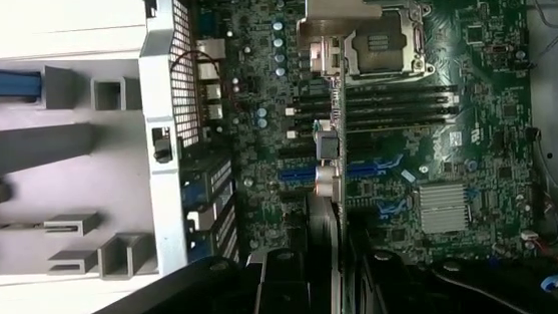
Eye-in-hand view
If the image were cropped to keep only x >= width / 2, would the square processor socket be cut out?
no
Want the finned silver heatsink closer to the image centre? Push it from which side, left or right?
right
